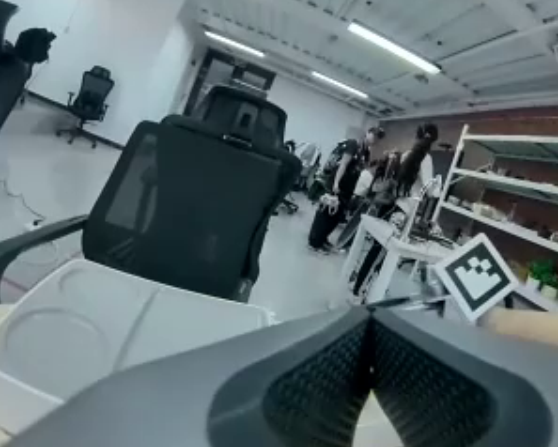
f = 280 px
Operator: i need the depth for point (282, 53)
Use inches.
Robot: 175.1in.
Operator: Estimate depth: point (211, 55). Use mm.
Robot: 4741mm.
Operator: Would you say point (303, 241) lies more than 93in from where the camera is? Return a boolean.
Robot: True
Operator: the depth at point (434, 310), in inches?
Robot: 10.2in.
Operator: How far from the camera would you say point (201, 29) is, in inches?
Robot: 179.4in.
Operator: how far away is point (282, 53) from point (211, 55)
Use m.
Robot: 1.343m.
